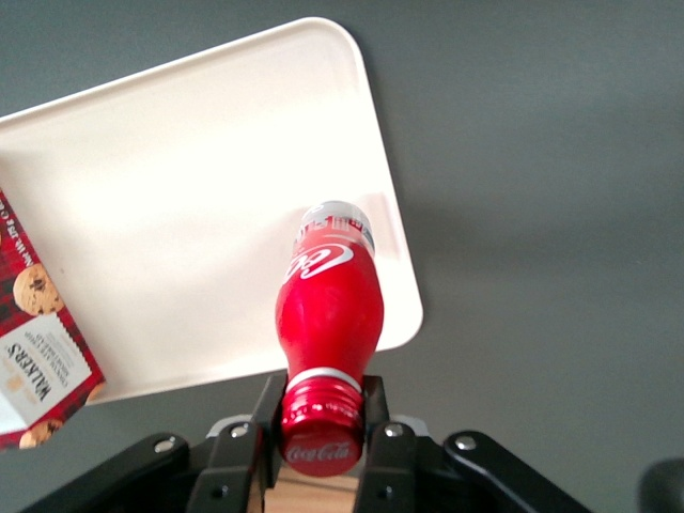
required jaw opening for the bottle: 39mm
direct distance the bottle at (326, 306)–the tray at (193, 213): 230mm
distance camera to the tray: 343mm
